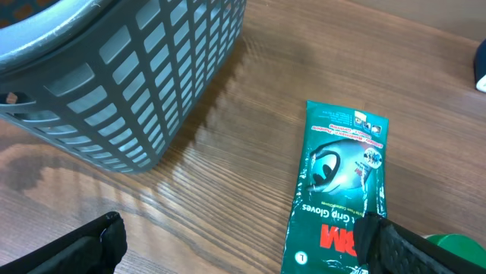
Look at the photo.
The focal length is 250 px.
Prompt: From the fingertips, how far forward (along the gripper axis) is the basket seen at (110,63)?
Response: 3.8 inches

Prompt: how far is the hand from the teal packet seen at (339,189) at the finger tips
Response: 11.7 inches

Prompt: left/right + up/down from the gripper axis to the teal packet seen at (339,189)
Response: Right 5.5 inches, down 5.9 inches

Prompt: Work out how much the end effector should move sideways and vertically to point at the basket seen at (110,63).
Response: Left 3.5 inches, up 1.8 inches

